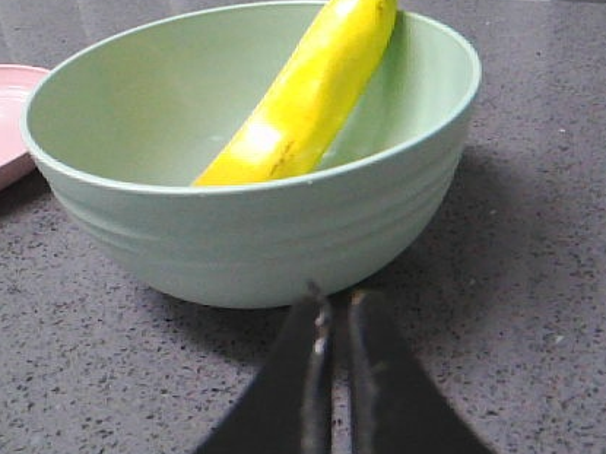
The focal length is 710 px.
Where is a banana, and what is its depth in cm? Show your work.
Position in the image: (297, 120)
Endpoints: (282, 69), (347, 116)
Apparent size = √((347 − 282)² + (116 − 69)²) = 80 px
Physical size ≈ 4.0 cm
Distance = focal length × physical size / apparent size = 710 × 4.0 / 80 = 35.5 cm
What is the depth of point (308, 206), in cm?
23.9
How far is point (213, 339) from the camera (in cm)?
30.6
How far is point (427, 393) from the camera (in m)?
0.08
